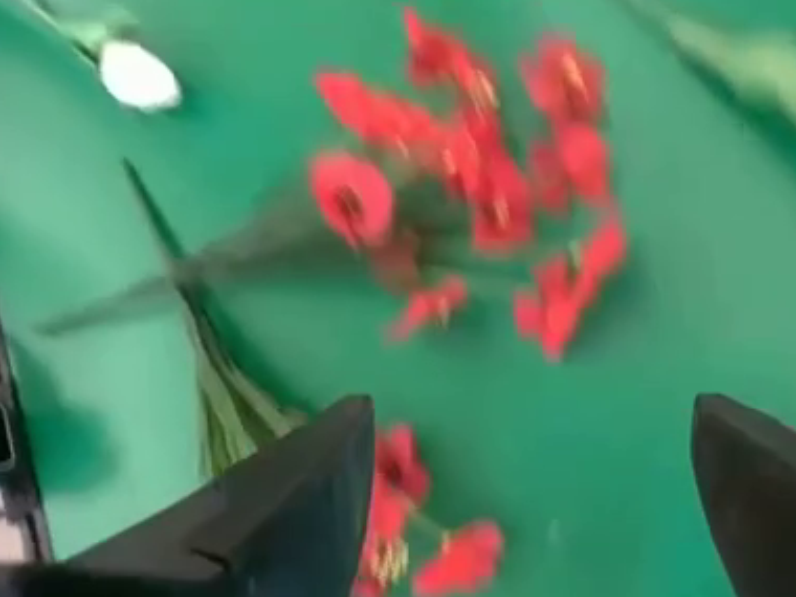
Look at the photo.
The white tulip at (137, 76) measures 3 centimeters across.
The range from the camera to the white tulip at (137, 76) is 36 centimeters.
